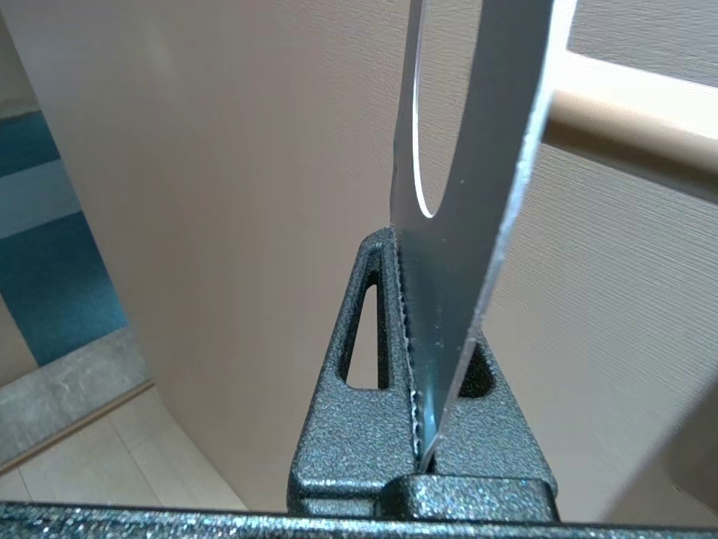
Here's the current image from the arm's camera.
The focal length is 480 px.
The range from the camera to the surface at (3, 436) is 105.1 centimeters.
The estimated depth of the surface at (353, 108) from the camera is 23.5 centimeters.
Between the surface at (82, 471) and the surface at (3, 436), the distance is 20.9 centimeters.
